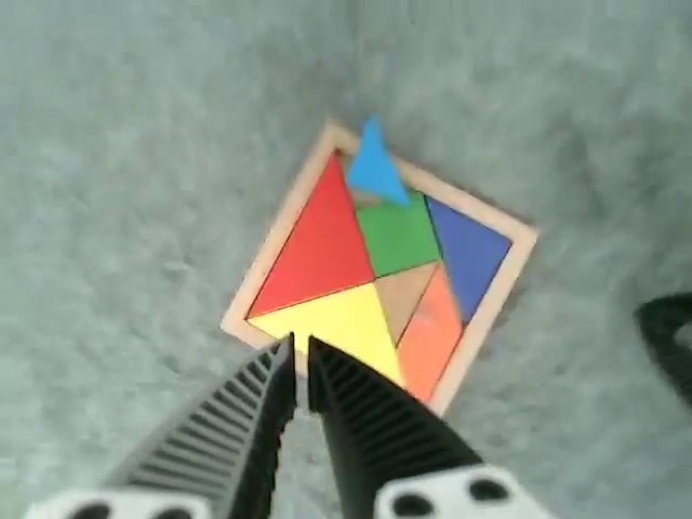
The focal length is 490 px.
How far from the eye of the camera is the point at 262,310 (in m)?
0.249

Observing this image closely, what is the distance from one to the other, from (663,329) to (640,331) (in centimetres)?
1.4

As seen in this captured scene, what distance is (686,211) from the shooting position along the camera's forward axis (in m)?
0.238

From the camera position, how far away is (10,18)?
0.847 feet

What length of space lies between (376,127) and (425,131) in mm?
25

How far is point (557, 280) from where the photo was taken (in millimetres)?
245

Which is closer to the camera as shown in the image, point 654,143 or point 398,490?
point 398,490

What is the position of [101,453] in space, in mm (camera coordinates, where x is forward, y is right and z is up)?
(269, -134, -106)

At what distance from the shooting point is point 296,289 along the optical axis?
24.6 cm

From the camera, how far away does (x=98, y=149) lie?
0.260m

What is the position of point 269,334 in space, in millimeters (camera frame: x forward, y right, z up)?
(249, -38, -38)

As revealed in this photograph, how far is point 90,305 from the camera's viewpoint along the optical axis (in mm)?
266

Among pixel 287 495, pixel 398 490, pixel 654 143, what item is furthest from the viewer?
pixel 287 495

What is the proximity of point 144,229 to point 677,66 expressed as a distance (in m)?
0.278

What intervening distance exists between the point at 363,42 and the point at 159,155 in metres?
0.120

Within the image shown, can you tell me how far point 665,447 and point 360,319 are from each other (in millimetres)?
164

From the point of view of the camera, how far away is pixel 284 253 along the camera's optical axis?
246 mm

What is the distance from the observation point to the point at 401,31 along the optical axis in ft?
0.798

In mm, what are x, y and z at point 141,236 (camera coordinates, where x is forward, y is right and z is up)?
(261, -108, 13)

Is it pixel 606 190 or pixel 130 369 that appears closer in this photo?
pixel 606 190

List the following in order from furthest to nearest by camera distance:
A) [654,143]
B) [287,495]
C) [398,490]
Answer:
[287,495] → [654,143] → [398,490]

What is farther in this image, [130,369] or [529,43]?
[130,369]

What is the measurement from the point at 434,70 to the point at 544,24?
0.056 m
